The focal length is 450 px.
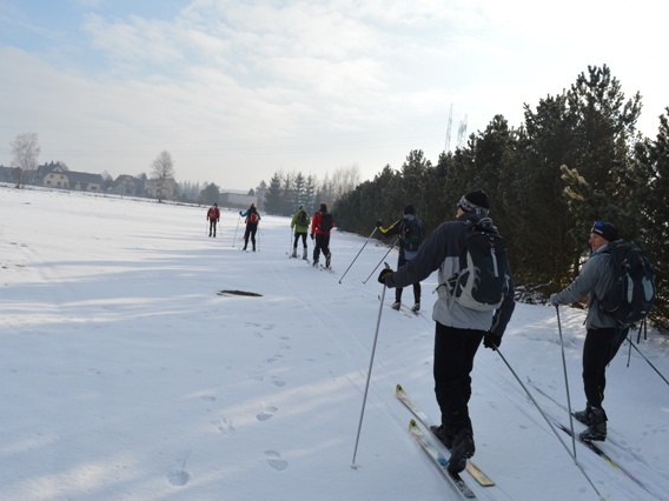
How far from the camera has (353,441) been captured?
11.9 ft

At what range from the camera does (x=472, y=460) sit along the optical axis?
361 cm

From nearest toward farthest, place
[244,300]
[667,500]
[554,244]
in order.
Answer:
[667,500]
[244,300]
[554,244]

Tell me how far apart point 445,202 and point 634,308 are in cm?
1692

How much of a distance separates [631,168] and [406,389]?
5.50 m

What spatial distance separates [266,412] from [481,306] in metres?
2.07

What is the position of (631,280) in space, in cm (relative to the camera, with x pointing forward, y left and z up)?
(398, -265, -27)

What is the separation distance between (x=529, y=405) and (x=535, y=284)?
7.24m

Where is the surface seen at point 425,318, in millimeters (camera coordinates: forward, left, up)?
(8454, -1721, -1274)

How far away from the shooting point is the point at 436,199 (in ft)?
76.4

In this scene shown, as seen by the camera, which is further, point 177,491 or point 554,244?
point 554,244

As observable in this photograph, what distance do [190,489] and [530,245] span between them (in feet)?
34.2

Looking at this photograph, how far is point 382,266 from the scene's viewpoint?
55.0 ft

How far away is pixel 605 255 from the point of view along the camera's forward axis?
4.15m

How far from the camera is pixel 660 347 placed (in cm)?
678

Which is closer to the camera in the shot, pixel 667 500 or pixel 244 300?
pixel 667 500

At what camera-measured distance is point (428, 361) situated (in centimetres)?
587

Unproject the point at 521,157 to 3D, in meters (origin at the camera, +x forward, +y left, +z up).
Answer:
(11.92, -4.97, 2.49)

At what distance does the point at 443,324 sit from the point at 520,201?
9119 millimetres

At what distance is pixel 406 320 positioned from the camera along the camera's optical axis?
8108mm

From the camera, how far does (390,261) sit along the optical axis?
20389 mm

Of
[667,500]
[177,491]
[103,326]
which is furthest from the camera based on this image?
[103,326]

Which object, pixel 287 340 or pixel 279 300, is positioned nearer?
pixel 287 340
